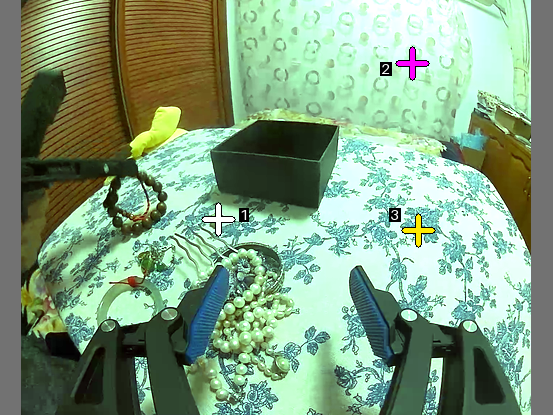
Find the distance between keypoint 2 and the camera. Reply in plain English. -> The distance from the camera to keypoint 2 comes out to 143.0 cm.
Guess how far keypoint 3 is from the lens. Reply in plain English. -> From the viewpoint of this photo, keypoint 3 is 20.0 cm away.
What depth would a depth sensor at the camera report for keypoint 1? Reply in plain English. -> The depth of keypoint 1 is 22.9 cm.
